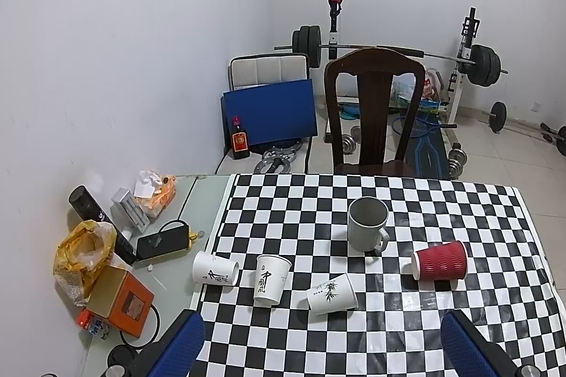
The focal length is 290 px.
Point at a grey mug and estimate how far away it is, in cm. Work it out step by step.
Position in the image: (369, 213)
Endpoints: (368, 196), (368, 251)
Span in the image = 251 - 196 = 55 px
Real span ≈ 12.7 cm
Depth = focal length · real span / span in the image = 290 · 12.7 / 55 = 67.0 cm
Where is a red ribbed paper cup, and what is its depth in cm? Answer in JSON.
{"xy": [444, 261], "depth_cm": 57.8}
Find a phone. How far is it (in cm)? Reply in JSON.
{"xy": [171, 240], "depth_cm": 69.3}
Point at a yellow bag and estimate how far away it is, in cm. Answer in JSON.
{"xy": [85, 250], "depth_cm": 47.4}
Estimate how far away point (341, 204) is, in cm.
77.6
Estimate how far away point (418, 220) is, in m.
0.738
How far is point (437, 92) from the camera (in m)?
2.045
